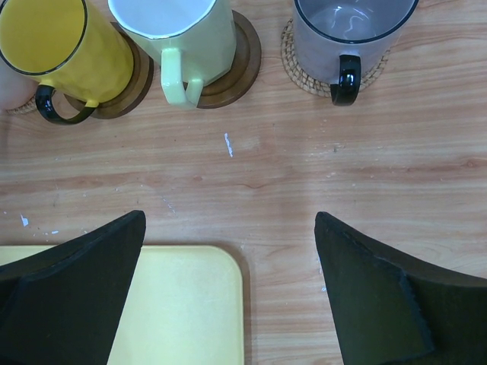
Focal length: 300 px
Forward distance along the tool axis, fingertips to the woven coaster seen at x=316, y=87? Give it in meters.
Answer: 0.181 metres
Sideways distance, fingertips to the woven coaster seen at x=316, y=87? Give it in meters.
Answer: 0.082 metres to the right
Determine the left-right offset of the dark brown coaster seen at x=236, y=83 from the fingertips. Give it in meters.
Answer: 0.001 metres to the right
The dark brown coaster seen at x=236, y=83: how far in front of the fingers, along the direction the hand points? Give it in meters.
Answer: 0.191 metres
